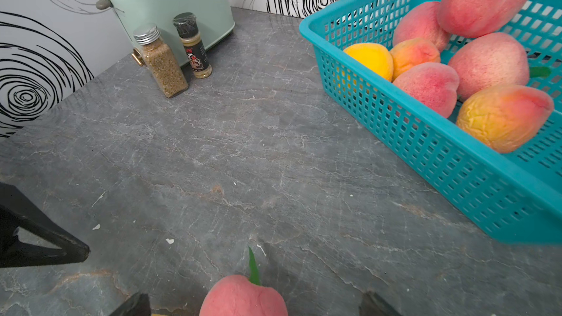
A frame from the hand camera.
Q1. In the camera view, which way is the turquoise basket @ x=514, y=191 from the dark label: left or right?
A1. right

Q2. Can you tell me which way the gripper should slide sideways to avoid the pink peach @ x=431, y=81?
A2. left

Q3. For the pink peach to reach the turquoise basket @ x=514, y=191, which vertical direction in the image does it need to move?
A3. down

